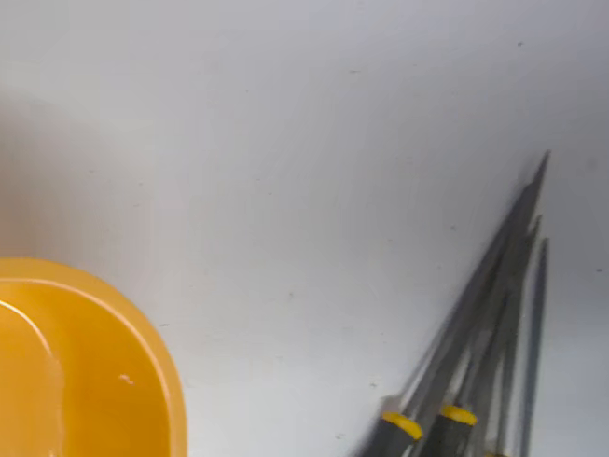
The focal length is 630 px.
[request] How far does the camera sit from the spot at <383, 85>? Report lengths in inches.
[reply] approximately 11.6 inches
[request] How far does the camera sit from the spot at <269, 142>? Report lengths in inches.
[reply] approximately 10.3 inches
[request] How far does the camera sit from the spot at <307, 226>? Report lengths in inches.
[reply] approximately 10.9 inches
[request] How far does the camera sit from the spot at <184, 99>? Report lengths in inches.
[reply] approximately 9.3 inches
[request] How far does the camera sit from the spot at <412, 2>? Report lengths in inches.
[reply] approximately 11.8 inches
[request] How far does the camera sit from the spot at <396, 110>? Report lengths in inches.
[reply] approximately 11.8 inches
